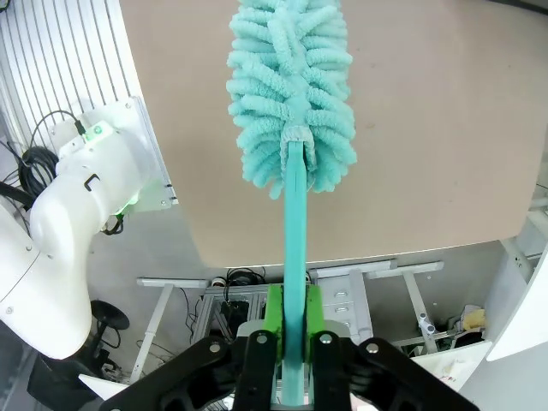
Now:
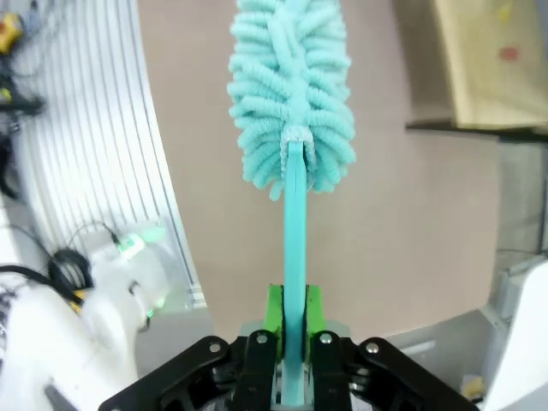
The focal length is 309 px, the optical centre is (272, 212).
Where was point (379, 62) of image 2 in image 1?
out of view
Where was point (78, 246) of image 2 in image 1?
[46, 141]
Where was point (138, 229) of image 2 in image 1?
[106, 113]
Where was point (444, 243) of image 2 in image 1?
[484, 146]
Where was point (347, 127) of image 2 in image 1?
moved
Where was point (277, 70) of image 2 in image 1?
moved
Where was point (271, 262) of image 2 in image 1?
hidden
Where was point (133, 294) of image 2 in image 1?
[89, 189]
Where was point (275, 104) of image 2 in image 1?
moved
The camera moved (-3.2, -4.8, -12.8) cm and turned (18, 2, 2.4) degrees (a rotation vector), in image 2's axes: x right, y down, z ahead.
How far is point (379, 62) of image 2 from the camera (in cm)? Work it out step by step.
Match in image 1: out of view, so can't triangulate
Depth by eye ~ 43.2 cm
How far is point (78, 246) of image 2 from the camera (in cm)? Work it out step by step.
Match in image 1: (46, 141)
Lens distortion: too large to triangulate
Depth by eye ~ 68.4 cm
